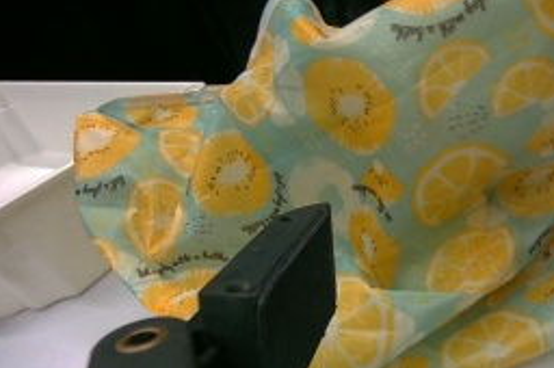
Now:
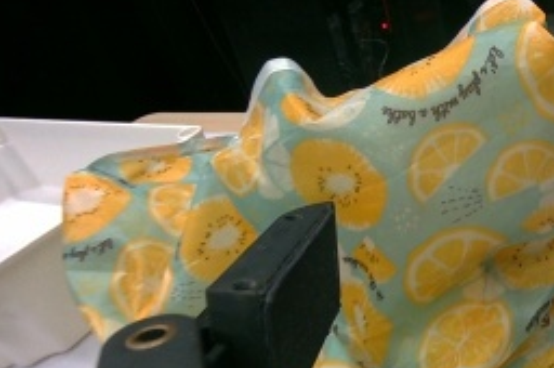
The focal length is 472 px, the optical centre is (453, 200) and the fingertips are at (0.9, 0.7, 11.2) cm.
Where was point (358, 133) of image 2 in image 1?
[367, 50]
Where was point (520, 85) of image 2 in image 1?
[523, 1]
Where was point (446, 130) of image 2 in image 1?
[453, 47]
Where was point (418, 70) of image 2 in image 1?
out of view
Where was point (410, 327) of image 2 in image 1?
[416, 254]
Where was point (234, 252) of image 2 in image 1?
[244, 188]
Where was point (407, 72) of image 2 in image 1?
out of view
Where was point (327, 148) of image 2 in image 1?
[338, 67]
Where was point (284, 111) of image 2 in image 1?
[294, 34]
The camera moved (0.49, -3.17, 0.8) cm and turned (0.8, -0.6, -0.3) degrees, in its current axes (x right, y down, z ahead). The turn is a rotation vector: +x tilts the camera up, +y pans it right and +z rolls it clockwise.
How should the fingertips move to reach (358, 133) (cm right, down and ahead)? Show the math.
Same point in image 1: (367, 50)
Lens distortion: small
With the camera's turn undone = (367, 50) rotated by (-0.8, 0.6, 0.3) degrees = (373, 57)
Shift in y = 57 - 133 = -76 px
Pixels from centre = 57 - 200 = -143 px
Depth = (focal length * move down - pixels from centre * move ahead) / shift = (472 * (-3.17) - (-143) * 0.8) / (-76) = (-1496.24 - (-114.4)) / (-76) = -1381.84 / (-76) = 18.2 cm
Right of the camera = (x - centre x) * depth / focal length = (358 - 453) * 18.2 / 472 = -3.7 cm
Down from the camera = (y - centre y) * depth / focal length = (133 - 200) * 18.2 / 472 = -2.6 cm
From the fingertips = (right, down, depth) - fingertips = (-3.7, -2.6, 18.2) - (0.9, 0.7, 11.2) = (-4.6, -3.3, 7.0) cm
Would closing now pinch that exact spot? no
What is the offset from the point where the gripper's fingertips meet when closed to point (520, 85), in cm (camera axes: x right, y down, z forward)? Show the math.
Same point in image 1: (523, 1)
Lens distortion: small
With the camera's turn undone = (523, 1) rotated by (-0.8, 0.6, 0.3) degrees = (529, 9)
Shift in y = 9 - 85 = -76 px
Pixels from centre = 9 - 200 = -191 px
Depth = (focal length * move down - pixels from centre * move ahead) / shift = (472 * (-3.17) - (-191) * 0.8) / (-76) = (-1496.24 - (-152.8)) / (-76) = -1343.44 / (-76) = 17.7 cm
Right of the camera = (x - centre x) * depth / focal length = (520 - 453) * 17.7 / 472 = 2.5 cm
Down from the camera = (y - centre y) * depth / focal length = (85 - 200) * 17.7 / 472 = -4.3 cm
From the fingertips = (right, down, depth) - fingertips = (2.5, -4.3, 17.7) - (0.9, 0.7, 11.2) = (1.6, -5.0, 6.5) cm
Would closing now pinch that exact spot? no
